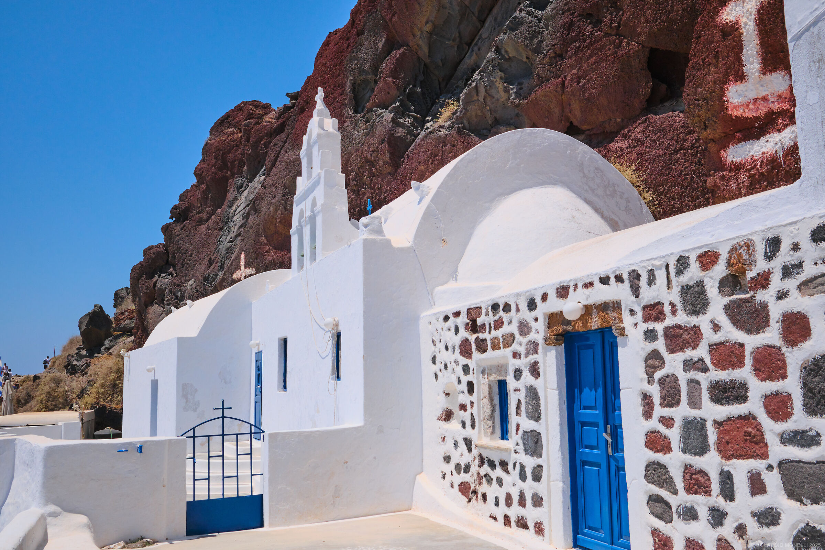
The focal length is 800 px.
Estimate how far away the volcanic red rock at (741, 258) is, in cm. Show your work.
Edges: (743, 240), (743, 274)
Real size ≈ 22.7 cm
Apparent size = 274 - 240 = 34 px
Depth = focal length * real size / apparent size = 800 * 22.7 / 34 = 534.1 cm
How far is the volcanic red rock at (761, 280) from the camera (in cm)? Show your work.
Edges: (747, 282), (772, 272)
Real size ≈ 17.5 cm
Apparent size = sqrt((772 - 747)^2 + (282 - 272)^2) = 27 px
Depth = focal length * real size / apparent size = 800 * 17.5 / 27 = 518.5 cm
